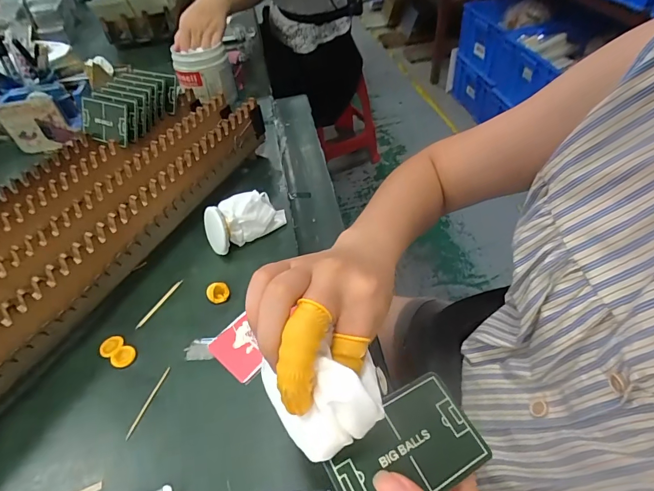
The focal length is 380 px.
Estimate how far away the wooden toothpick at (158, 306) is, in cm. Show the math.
Endpoints: (181, 280), (135, 329)
Physical size: about 7.0 cm
Size in the image = sqrt((181 - 135)^2 + (329 - 280)^2) = 67 px
Distance = focal length * physical size / size in the image = 380 * 7.0 / 67 = 39.7 cm
